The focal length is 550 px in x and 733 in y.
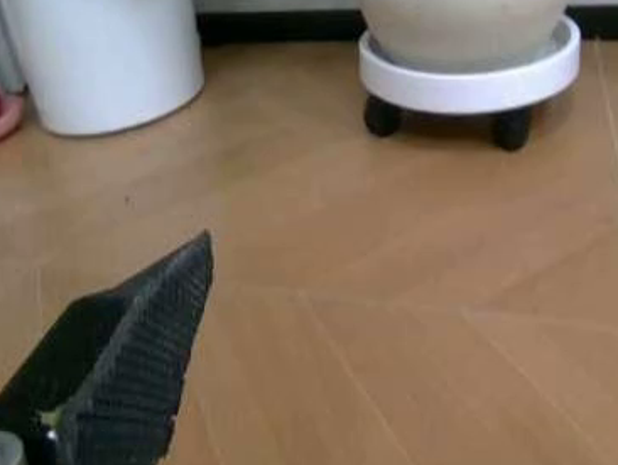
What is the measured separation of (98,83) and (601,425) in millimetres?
991

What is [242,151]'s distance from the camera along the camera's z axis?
1.013m

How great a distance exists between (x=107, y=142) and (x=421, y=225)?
0.678m

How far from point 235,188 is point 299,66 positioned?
48.9 centimetres

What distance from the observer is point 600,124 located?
2.905ft

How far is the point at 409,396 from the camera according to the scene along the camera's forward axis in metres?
0.529

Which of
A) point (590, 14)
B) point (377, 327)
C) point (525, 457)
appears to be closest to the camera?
point (525, 457)

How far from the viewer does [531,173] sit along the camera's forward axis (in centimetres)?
80.2

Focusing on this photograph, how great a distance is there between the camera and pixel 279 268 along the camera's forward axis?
2.380ft

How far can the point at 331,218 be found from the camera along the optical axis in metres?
0.795

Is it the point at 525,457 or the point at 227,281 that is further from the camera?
the point at 227,281

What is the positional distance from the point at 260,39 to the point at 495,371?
1140 mm

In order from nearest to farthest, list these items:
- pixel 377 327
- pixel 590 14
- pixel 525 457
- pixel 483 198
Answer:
pixel 525 457 < pixel 377 327 < pixel 483 198 < pixel 590 14

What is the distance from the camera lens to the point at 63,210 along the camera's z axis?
3.091ft

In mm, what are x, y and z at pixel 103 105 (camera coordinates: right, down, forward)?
(-393, -184, 1130)

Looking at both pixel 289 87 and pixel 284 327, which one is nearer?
pixel 284 327

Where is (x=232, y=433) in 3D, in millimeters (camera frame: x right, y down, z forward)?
(-71, 145, 536)

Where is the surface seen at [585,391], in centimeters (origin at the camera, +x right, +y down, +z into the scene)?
(26.7, 11.6, 49.4)

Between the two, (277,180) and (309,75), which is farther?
(309,75)

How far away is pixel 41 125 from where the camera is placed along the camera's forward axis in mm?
1256

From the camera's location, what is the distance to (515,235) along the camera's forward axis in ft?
2.270

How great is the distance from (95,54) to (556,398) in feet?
3.107

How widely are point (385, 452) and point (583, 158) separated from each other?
1.779 feet
